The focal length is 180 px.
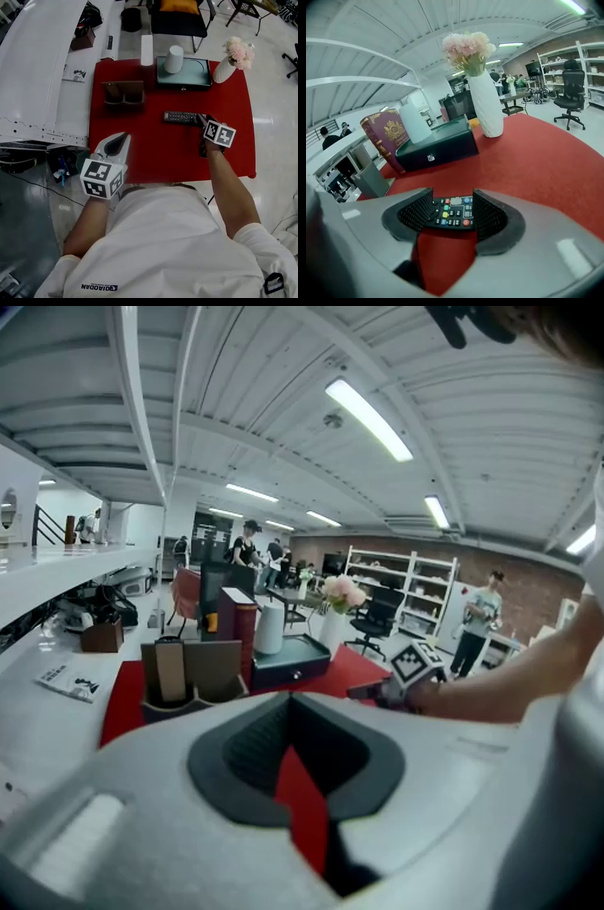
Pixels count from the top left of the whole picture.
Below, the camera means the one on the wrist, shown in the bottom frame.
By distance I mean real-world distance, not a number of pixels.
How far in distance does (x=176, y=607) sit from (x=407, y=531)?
5076 millimetres

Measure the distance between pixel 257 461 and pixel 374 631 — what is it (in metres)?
3.52

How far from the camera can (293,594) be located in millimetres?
2379

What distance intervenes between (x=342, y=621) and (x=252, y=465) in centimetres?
371.5

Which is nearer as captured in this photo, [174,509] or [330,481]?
[330,481]

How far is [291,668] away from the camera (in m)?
0.44

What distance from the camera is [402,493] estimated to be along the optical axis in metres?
2.88

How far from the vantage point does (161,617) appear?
1.67 meters

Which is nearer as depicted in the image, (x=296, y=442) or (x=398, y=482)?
(x=296, y=442)

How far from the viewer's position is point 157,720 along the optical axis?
18.0 cm

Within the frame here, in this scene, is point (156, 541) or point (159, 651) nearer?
point (159, 651)

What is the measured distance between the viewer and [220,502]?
14.267 ft

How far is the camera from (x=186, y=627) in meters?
2.07

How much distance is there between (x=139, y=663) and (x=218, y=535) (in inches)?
200.72

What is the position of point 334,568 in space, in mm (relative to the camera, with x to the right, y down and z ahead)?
(1000, -1204, 5352)

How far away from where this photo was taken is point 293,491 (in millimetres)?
3902

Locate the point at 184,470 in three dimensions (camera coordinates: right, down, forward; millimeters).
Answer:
(-2539, -3084, 2837)

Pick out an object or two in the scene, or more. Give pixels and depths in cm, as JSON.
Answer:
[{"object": "holder", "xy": [194, 675], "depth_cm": 24.5}]
